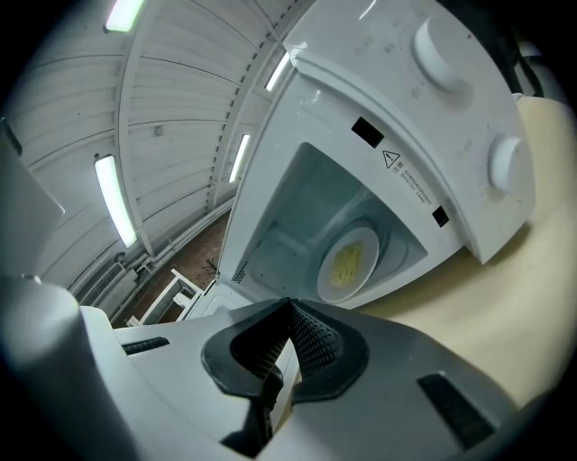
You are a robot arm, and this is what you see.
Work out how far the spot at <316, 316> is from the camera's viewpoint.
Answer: ~73mm
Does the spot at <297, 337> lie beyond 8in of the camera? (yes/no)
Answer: no
